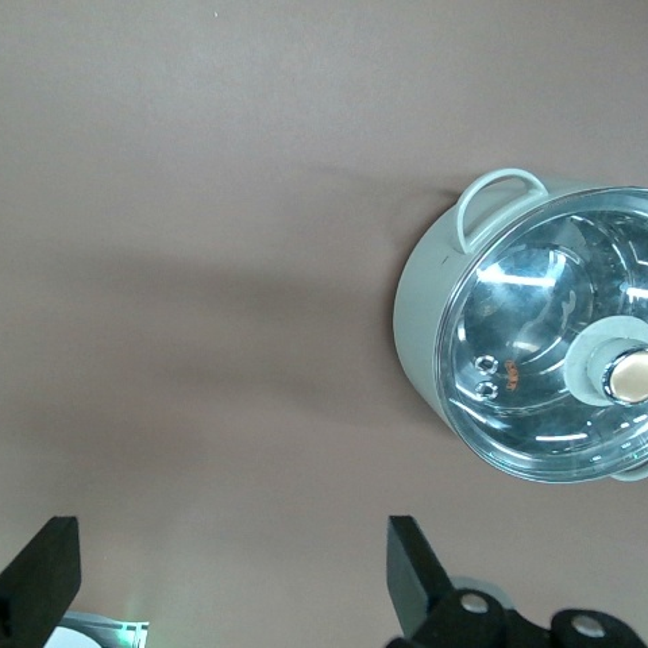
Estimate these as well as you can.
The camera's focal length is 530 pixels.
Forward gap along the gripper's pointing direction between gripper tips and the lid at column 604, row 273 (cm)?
30.6 centimeters
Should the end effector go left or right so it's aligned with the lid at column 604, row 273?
Right
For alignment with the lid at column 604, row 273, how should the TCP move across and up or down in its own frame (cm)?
Right: 30.9 centimeters, then up: 8.6 centimeters
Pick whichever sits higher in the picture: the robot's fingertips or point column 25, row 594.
The robot's fingertips
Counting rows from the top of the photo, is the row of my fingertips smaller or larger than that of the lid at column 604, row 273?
Larger
